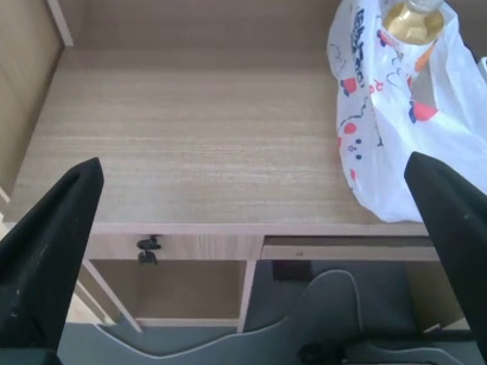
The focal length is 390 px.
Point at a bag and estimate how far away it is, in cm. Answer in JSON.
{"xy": [434, 118], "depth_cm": 31.5}
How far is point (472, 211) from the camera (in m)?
0.100
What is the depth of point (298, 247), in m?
0.488
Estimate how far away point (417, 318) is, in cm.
96.0
